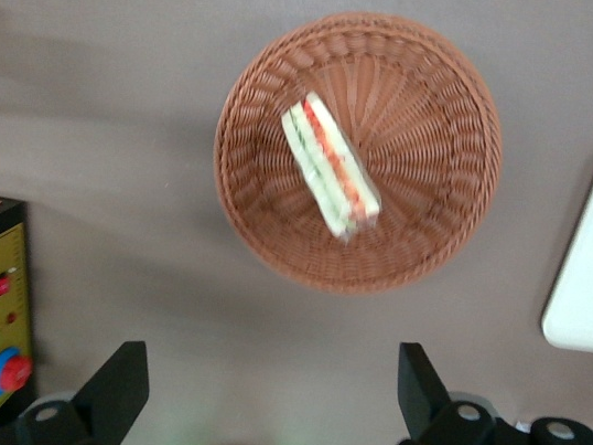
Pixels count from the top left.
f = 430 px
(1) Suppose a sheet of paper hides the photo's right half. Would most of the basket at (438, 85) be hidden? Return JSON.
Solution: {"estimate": "yes"}
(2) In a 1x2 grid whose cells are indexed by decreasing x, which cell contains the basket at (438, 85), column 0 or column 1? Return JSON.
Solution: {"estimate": "column 0"}
